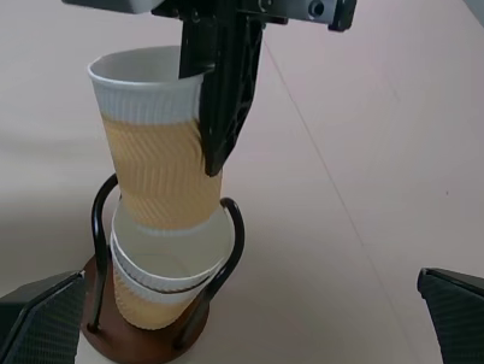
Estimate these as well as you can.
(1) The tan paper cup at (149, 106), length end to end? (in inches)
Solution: 3.8
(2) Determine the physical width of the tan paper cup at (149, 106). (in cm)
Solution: 4.6
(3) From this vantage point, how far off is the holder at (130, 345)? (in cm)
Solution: 34.5
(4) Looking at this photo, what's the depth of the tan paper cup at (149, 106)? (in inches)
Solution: 8.3
